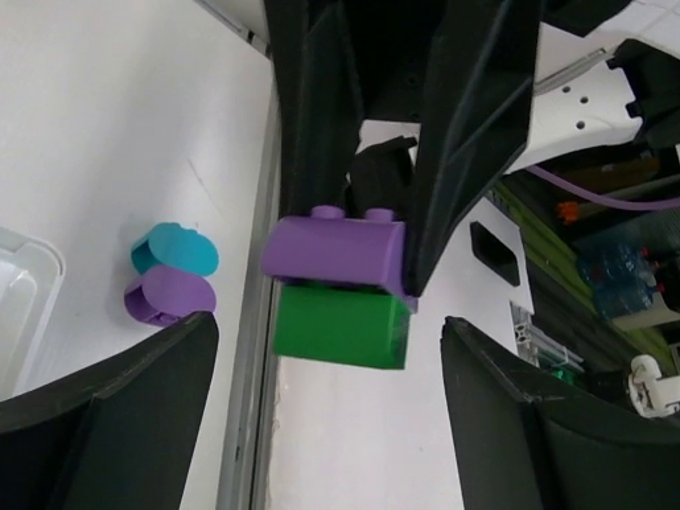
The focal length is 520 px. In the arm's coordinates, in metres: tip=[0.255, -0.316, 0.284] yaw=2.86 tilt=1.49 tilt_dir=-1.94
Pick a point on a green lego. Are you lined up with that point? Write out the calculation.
Green lego: pixel (343, 327)
Going straight down, the gripper lands at: (323, 326)
Gap right in the picture ~ -0.007 m (as if seen from straight overhead; perspective puts the point's pixel right of the landing spot)
Gap up in the picture ~ -0.008 m
Picture right, in the arm's axes = (cos(yaw), sin(yaw)) = (cos(2.86), sin(2.86)) = (-0.961, 0.278)
Picture up, in the arm's axes = (-sin(yaw), cos(yaw)) = (-0.278, -0.961)
Move = gap right * picture right + gap up * picture up = -0.007 * (-0.961, 0.278) + (-0.008) * (-0.278, -0.961) = (0.009, 0.006) m
Target = tip + move = (0.255, -0.316) + (0.009, 0.006) = (0.264, -0.310) m
Length of the move = sqrt(0.009**2 + 0.006**2) = 0.011 m
Lined up (within 0.02 m)? 0.011 < 0.02, so yes
